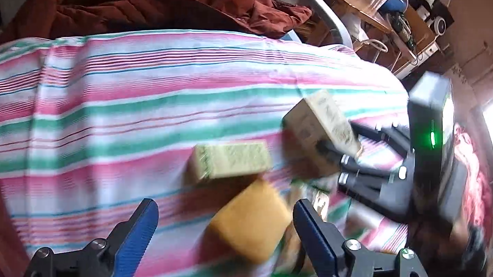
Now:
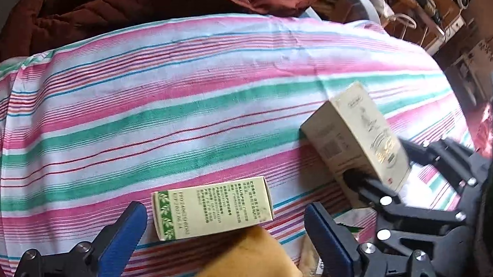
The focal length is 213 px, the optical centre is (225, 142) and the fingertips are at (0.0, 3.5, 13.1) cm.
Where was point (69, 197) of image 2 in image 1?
[112, 154]
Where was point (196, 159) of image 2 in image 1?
[215, 131]
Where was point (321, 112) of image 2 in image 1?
[298, 106]
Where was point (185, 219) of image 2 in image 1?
[216, 164]
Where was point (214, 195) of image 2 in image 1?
[234, 150]
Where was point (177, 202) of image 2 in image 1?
[211, 152]
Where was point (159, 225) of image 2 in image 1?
[198, 167]
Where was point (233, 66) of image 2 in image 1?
[239, 71]
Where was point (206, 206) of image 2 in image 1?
[229, 157]
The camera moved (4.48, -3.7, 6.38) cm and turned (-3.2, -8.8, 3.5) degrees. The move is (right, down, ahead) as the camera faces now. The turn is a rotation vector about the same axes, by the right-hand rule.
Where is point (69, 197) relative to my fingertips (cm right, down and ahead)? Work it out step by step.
In image 1: (112, 154)
Lens distortion: too large to triangulate
Depth ≈ 13.0 cm
Right of the camera ≈ -12.2 cm
Down from the camera ≈ 4.3 cm
From the fingertips = (right, down, depth) − fingertips = (-12.2, 4.3, 13.0) − (0.0, 3.5, 13.1) = (-12.2, 0.8, -0.1) cm
Would closing now pinch that exact spot? no
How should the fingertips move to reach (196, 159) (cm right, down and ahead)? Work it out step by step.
In image 1: (215, 131)
Lens distortion: small
Corrected for the turn = (215, 131) rotated by (3.2, 8.8, -3.5) degrees = (247, 119)
Disparity in x = 247 − 196 = 51 px
Pixels from centre = 247 − 225 = 22 px
Depth = (focal length × move right − pixels from centre × move ahead) ÷ disparity = (213 × 4.48 − 22 × 6.38) ÷ 51 = (954.24 − 140.36) ÷ 51 = 813.88 ÷ 51 = 16.0 cm
Right of the camera = (x − centre x) × depth ÷ focal length = (196 − 225) × 16.0 ÷ 213 = -2.2 cm
Down from the camera = (y − centre y) × depth ÷ focal length = (159 − 142) × 16.0 ÷ 213 = 1.3 cm
From the fingertips = (right, down, depth) − fingertips = (-2.2, 1.3, 16.0) − (0.0, 3.5, 13.1) = (-2.2, -2.2, 2.9) cm
Would closing now pinch that exact spot? no
